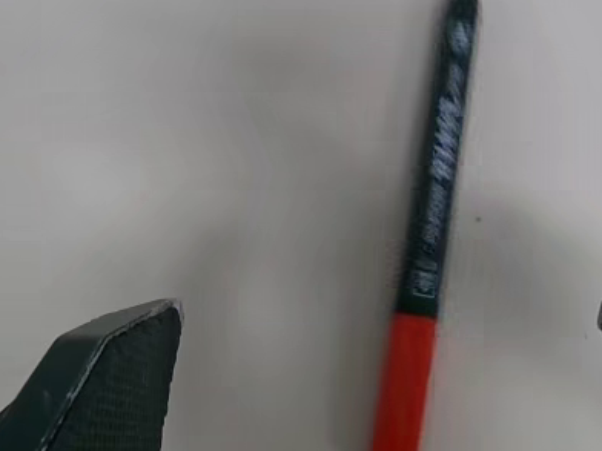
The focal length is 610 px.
Need the farther of point [472, 19] and point [412, 399] from the camera. -> Point [472, 19]
Need the farther of the red-capped marker at [427, 235] and point [91, 416] from the camera. -> The red-capped marker at [427, 235]
Need the farther of point [344, 385] and point [456, 54] from the camera. -> Point [456, 54]
